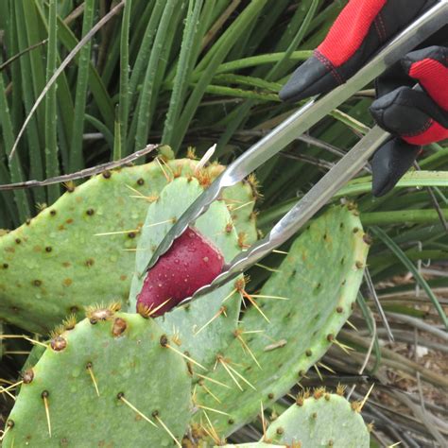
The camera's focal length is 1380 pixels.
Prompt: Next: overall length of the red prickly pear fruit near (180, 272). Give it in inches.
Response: About 2.5 inches.

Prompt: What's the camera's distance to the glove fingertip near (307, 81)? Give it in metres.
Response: About 0.810 metres.

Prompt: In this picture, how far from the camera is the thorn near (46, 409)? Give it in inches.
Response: About 30.9 inches.

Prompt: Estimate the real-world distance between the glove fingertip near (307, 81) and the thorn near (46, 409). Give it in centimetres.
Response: About 24.3 centimetres.

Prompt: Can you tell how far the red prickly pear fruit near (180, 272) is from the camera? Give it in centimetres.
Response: About 87.9 centimetres.

